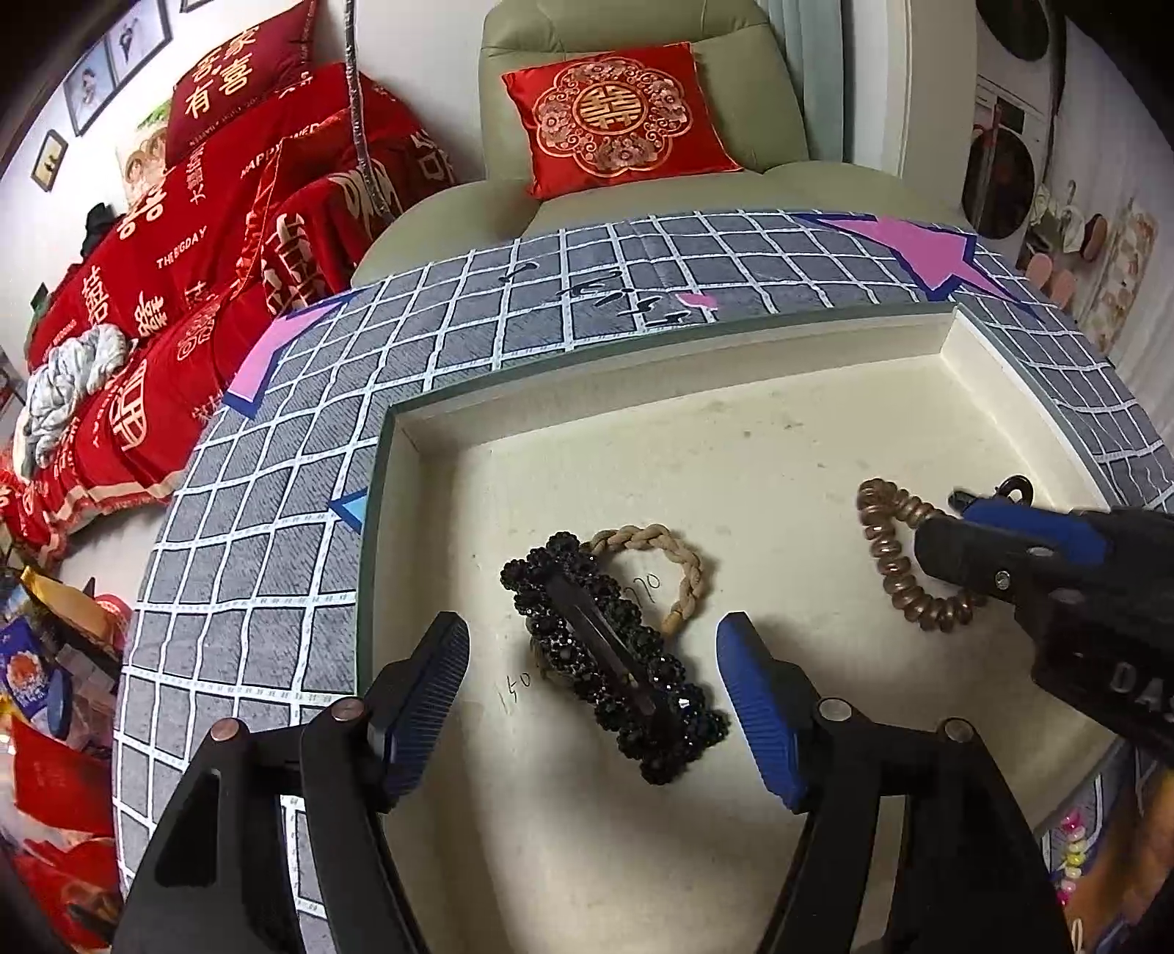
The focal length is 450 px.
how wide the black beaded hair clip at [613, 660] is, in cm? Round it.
Somewhere near 3 centimetres.

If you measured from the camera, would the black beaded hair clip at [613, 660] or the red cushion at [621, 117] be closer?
That's the black beaded hair clip.

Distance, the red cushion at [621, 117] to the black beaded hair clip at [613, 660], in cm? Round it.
approx 94 centimetres

